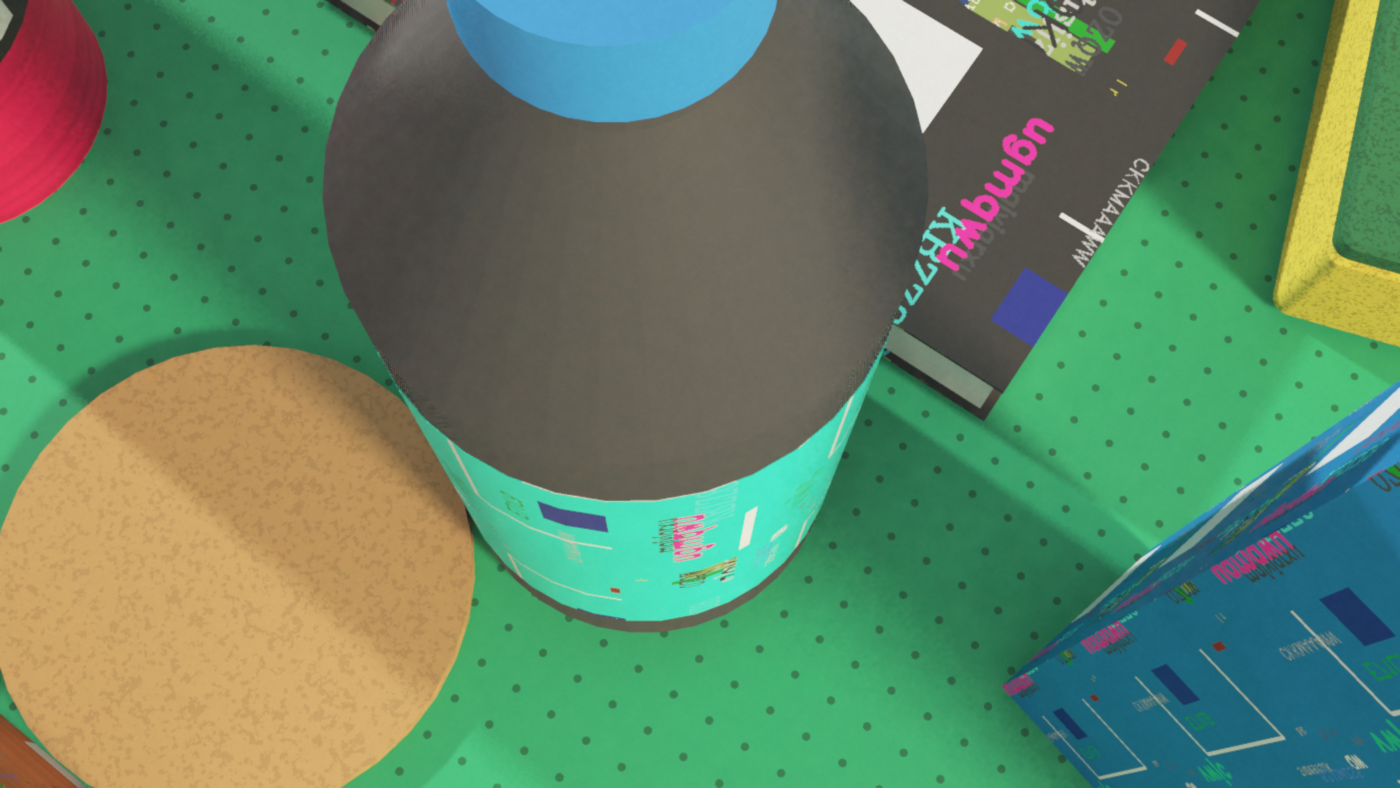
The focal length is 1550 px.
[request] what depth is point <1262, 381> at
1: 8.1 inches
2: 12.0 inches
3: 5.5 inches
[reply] 2
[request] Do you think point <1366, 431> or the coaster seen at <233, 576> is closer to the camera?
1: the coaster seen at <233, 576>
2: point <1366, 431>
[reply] 2
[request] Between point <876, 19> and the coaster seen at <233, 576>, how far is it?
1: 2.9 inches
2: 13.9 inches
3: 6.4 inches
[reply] 3
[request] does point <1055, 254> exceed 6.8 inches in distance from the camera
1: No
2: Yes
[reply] 2
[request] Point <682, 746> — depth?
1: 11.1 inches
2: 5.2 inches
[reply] 1
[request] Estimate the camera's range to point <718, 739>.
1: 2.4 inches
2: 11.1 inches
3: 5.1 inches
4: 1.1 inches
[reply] 2
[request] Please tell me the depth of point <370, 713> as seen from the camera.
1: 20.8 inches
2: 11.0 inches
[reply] 2
